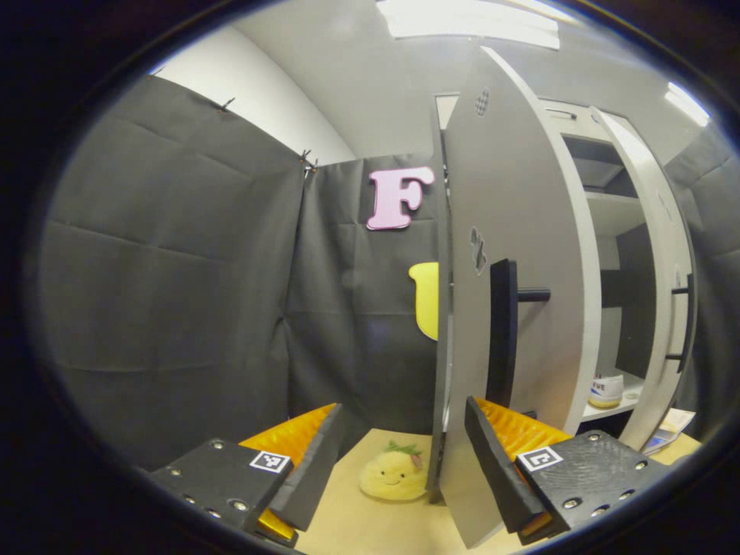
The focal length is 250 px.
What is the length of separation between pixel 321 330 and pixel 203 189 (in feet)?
2.549

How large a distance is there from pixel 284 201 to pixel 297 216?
4.18 inches

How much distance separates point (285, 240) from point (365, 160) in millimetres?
617

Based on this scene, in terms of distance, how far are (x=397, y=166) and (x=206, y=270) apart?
0.972 metres

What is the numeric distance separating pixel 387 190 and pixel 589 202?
850 millimetres

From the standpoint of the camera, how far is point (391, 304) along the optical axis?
91.5cm

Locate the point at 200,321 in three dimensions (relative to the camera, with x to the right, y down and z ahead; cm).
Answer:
(-56.4, 15.5, 66.4)

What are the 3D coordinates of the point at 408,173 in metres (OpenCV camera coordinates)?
(0.164, -0.554, 1.047)

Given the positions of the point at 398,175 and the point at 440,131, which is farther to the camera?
the point at 398,175

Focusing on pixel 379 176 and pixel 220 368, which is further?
pixel 379 176

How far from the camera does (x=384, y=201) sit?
1.042 meters

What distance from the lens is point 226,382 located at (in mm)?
681

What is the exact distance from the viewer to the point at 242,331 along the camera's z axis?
2.626ft

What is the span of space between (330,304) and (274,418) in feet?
1.955

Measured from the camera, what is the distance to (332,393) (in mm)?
899

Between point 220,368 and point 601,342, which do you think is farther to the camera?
point 220,368

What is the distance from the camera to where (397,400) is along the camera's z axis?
2.745ft

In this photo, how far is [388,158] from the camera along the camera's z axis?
1125mm

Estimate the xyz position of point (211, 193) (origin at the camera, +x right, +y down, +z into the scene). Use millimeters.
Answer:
(-600, -347, 731)

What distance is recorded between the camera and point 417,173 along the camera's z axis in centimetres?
103.3

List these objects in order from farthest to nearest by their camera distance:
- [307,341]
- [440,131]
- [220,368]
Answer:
[307,341], [220,368], [440,131]

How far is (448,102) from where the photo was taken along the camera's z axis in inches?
16.99

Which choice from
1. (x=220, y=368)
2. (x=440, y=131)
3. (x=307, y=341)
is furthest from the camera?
(x=307, y=341)
